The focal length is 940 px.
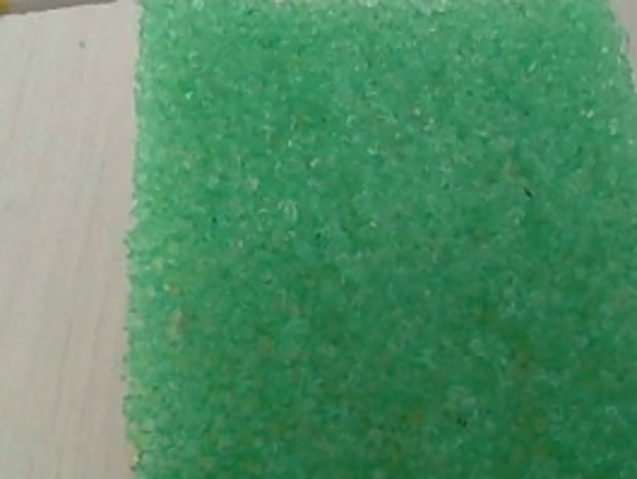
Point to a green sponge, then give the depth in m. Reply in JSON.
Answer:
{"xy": [426, 376], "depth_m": 0.092}

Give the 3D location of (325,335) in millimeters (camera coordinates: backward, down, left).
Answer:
(-95, 10, -1)

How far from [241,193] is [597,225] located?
39 millimetres

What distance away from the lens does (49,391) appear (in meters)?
0.147

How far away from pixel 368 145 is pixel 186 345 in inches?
1.24

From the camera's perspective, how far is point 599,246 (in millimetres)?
100

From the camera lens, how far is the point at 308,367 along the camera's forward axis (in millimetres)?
93

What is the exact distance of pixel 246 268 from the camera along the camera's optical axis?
0.100 metres

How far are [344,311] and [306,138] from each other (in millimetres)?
23

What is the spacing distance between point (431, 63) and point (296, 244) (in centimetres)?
3.1

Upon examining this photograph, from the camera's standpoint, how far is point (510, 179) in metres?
0.105

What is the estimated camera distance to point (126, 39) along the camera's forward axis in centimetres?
20.8

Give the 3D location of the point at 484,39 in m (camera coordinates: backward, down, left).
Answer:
(-0.119, -0.026, -0.021)

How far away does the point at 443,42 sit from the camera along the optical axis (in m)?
0.119

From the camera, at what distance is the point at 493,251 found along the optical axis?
0.100 metres
